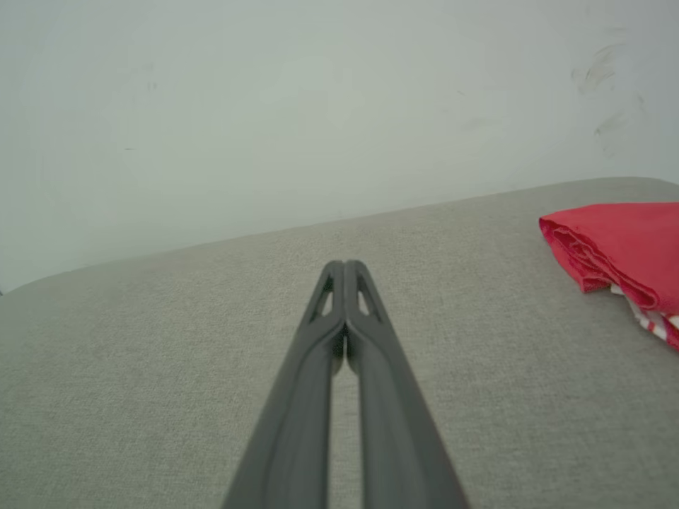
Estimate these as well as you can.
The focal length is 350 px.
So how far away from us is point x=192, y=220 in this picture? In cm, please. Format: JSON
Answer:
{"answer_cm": 73.0}
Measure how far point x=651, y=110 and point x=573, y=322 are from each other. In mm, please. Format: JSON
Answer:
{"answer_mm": 525}
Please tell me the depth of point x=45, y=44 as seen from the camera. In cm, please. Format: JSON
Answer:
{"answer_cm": 59.2}
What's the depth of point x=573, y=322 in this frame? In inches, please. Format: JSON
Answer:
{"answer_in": 9.6}
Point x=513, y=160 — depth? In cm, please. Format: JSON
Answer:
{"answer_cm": 59.9}
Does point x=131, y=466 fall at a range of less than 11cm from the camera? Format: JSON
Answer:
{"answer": false}
